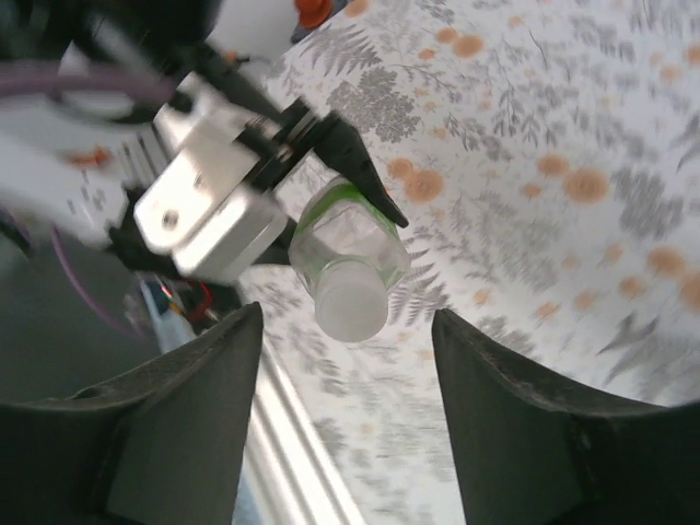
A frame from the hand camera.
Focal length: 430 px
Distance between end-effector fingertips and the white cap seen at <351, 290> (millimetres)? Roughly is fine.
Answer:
Approximately 33 millimetres.
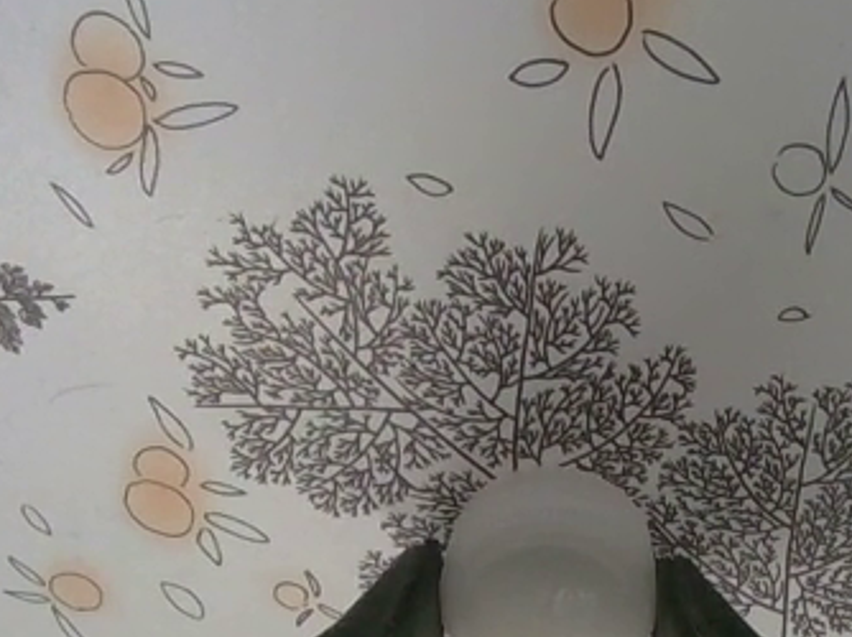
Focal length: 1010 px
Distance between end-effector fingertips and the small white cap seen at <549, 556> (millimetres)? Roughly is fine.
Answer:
Approximately 13 millimetres.
